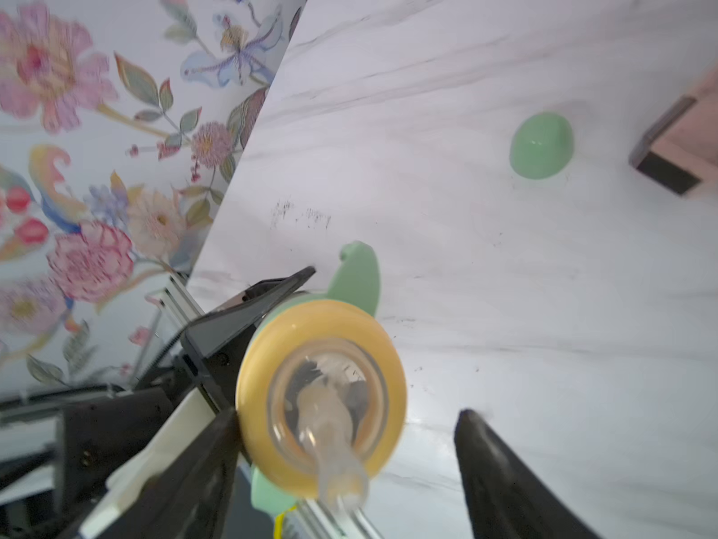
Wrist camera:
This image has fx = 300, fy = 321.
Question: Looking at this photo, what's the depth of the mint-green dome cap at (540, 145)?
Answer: 30.1 cm

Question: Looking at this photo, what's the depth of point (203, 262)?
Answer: 62.9 cm

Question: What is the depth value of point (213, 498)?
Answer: 8.2 cm

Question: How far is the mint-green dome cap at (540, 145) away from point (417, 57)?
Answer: 23.2 cm

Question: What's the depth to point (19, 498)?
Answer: 21.8 cm

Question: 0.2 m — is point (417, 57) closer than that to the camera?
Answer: no

